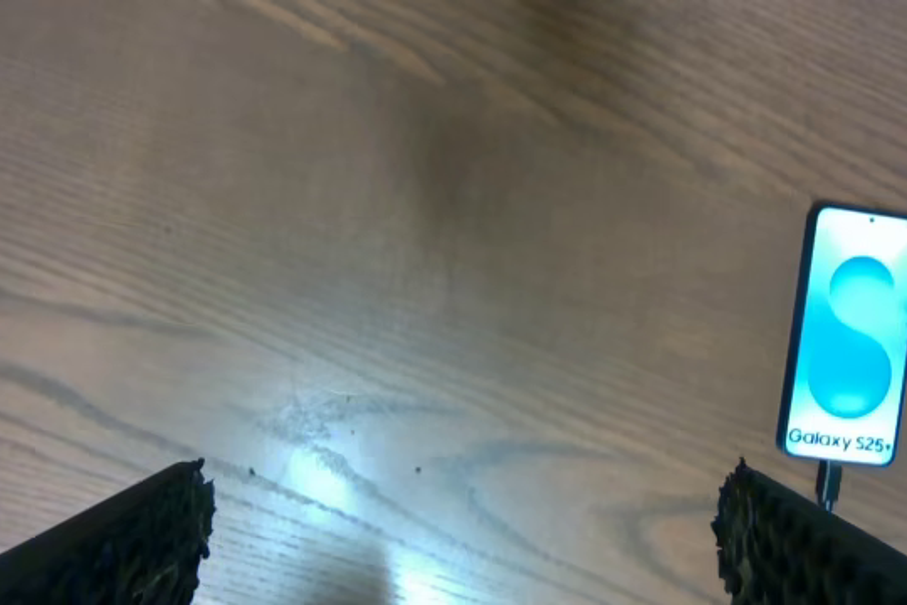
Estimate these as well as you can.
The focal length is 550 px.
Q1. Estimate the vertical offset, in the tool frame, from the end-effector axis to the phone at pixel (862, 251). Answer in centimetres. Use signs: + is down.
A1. 4.7

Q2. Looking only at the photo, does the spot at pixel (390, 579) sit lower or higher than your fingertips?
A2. lower

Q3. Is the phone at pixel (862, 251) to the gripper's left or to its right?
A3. right

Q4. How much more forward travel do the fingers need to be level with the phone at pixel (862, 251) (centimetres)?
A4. 24.6

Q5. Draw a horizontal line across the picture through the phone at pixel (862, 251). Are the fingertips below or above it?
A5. below

